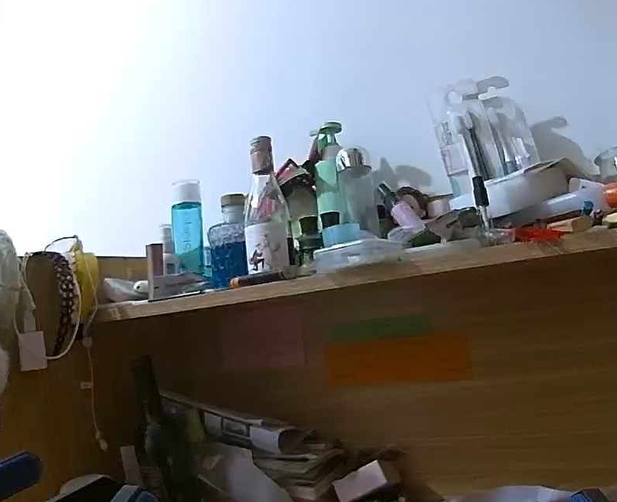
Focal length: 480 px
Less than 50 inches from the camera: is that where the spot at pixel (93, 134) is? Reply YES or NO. YES.
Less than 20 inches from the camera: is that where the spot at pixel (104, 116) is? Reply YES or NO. NO.
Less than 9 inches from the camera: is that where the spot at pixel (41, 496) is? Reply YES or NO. NO.
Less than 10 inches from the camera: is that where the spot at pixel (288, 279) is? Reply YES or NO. NO.
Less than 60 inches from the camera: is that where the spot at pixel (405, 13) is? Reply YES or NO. YES.
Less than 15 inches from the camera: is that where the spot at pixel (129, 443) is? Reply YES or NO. NO.
